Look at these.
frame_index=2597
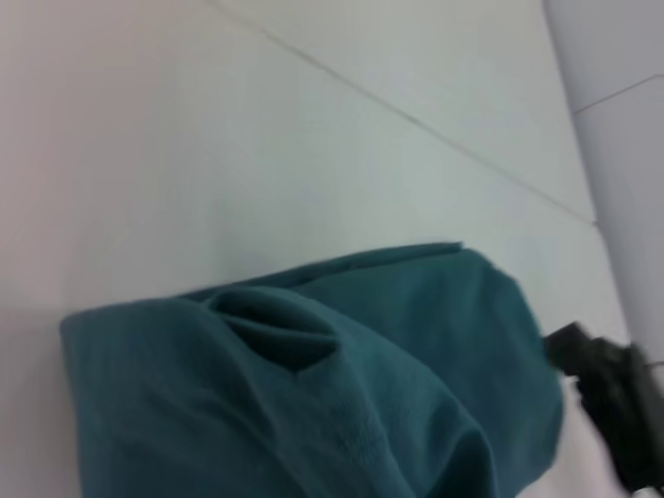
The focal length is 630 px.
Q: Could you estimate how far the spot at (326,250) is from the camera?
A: About 406 mm.
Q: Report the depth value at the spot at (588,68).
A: About 971 mm.
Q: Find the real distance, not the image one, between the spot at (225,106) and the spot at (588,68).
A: About 778 mm.
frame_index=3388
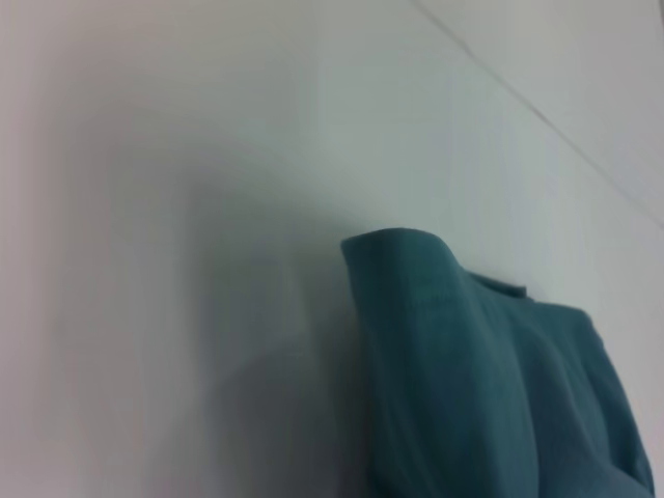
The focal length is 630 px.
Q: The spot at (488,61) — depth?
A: About 450 mm.
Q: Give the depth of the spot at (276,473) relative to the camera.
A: About 231 mm.
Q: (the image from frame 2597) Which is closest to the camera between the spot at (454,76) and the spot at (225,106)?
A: The spot at (225,106).
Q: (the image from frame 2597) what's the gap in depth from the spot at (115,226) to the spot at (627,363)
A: About 213 mm.
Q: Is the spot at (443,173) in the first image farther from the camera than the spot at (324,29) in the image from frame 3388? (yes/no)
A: Yes.
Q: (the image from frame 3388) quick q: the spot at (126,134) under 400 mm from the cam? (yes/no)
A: Yes.
